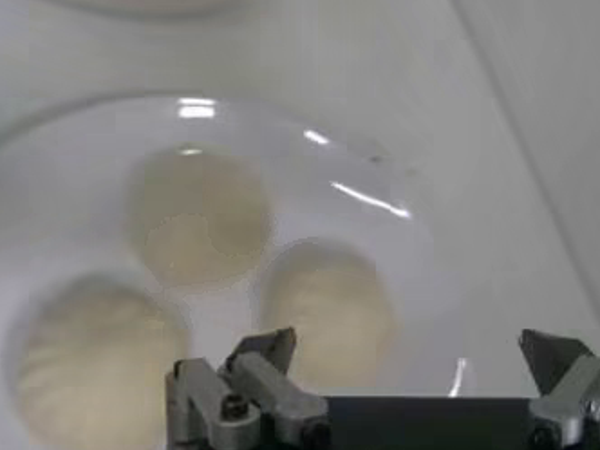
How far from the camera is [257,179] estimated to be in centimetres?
38.7

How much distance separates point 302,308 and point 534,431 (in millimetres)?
235

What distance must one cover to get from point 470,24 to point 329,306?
12.34 inches

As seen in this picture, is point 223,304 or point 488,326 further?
point 488,326

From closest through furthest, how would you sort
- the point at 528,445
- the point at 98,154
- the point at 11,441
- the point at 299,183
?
1. the point at 528,445
2. the point at 11,441
3. the point at 98,154
4. the point at 299,183

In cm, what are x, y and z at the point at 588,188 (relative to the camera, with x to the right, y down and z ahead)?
(23.1, -2.9, 44.8)

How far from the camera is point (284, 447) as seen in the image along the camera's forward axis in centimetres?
14.7

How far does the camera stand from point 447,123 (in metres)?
0.47

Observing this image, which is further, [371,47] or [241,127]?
[371,47]

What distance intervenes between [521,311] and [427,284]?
8.6 centimetres

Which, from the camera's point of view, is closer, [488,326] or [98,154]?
[98,154]

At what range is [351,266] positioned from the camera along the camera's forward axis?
39.0cm

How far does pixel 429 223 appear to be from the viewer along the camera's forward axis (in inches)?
16.89

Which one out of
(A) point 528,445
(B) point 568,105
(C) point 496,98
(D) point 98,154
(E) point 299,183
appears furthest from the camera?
(C) point 496,98

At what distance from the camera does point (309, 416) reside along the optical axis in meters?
0.14

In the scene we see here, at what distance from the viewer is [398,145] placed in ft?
1.47

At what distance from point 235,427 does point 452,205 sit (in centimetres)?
33.5

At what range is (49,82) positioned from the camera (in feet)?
1.24

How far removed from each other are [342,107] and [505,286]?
18.2 cm

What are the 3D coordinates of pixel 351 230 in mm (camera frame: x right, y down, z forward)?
(35, 3, 396)

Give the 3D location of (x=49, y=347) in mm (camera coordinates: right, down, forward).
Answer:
(-124, 61, 319)

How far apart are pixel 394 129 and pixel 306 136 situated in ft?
0.29

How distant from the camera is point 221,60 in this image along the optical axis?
425 millimetres
